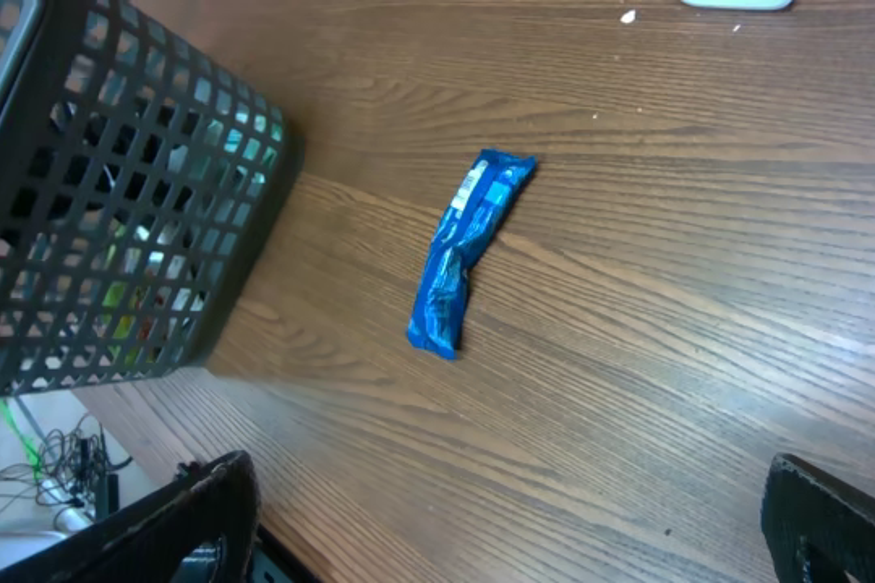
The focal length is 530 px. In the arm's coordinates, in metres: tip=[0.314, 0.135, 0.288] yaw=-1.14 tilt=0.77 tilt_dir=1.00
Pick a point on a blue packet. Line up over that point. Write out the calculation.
Blue packet: pixel (499, 172)
Going straight down, the gripper lands at: (714, 419)
Error right in the picture ≈ -0.156 m
Error up in the picture ≈ 0.202 m
Picture right, in the arm's axes = (cos(yaw), sin(yaw)) = (cos(-1.14), sin(-1.14)) = (0.418, -0.909)
Picture up, in the arm's axes = (-sin(yaw), cos(yaw)) = (0.909, 0.418)
Move = error right * picture right + error up * picture up = -0.156 * (0.418, -0.909) + 0.202 * (0.909, 0.418) = (0.118, 0.226) m
Goal = tip + move = (0.314, 0.135) + (0.118, 0.226) = (0.432, 0.361) m
Distance to move = sqrt(0.118^2 + 0.226^2) = 0.255 m
Lined up to begin with (within 0.02 m)? 0.255 >= 0.02, so no
